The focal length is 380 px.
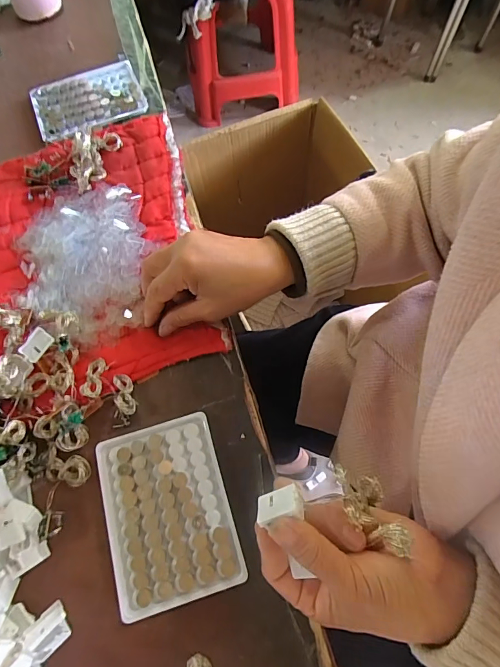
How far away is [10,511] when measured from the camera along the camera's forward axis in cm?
28.1

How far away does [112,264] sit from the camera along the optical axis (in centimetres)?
37.5

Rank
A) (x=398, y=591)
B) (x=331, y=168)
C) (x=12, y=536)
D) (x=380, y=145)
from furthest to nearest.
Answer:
(x=380, y=145) > (x=331, y=168) > (x=12, y=536) > (x=398, y=591)

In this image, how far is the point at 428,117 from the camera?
4.509 feet

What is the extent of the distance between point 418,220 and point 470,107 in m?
1.510

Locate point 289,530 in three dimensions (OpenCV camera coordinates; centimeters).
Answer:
(2.3, 11.3, 21.6)

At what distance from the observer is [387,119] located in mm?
1336

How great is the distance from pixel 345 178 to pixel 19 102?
673mm

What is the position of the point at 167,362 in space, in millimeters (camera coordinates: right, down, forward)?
(-75, 26, 346)

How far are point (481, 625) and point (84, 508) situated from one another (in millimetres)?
282

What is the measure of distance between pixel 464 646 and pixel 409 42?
1917mm

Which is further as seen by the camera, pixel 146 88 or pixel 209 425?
pixel 146 88

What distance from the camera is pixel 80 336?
1.155 ft

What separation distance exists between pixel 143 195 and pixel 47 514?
314 mm

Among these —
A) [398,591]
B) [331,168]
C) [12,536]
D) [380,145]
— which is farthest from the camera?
[380,145]

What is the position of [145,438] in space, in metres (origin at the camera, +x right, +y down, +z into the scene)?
(-0.088, 0.088, 0.316)

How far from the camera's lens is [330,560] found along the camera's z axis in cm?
21.6

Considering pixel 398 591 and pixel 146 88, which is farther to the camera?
pixel 146 88

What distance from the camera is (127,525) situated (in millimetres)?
291

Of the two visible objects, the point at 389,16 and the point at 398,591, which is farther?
the point at 389,16

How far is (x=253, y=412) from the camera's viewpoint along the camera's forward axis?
331 mm

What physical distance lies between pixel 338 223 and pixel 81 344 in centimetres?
25.6

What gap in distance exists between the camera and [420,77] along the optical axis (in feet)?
4.711
